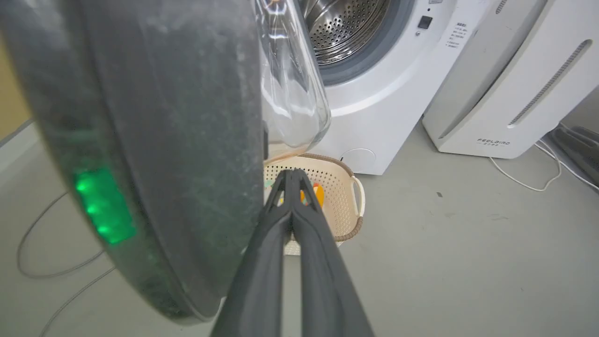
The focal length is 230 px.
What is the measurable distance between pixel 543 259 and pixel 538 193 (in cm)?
32.8

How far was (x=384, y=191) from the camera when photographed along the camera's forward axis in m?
0.764

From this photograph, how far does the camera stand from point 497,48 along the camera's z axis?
26.50 inches

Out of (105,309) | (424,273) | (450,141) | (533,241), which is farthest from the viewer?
(450,141)

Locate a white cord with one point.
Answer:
[524,184]

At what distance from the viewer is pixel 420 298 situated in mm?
541

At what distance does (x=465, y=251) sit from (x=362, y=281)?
345 millimetres

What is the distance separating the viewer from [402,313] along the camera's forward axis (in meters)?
0.513

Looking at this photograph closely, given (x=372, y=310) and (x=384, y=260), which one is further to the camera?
(x=384, y=260)

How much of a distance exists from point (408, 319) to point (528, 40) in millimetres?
800

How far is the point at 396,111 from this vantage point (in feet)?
1.904

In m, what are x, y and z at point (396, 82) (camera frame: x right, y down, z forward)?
(0.234, -0.188, 0.533)

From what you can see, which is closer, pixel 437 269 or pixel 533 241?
pixel 437 269

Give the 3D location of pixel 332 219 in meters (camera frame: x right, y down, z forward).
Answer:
(0.094, 0.152, 0.601)

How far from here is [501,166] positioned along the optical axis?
93.1 cm

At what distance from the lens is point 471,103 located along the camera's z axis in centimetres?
78.7

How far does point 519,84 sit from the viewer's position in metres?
0.675

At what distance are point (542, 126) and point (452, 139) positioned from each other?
1.038 ft
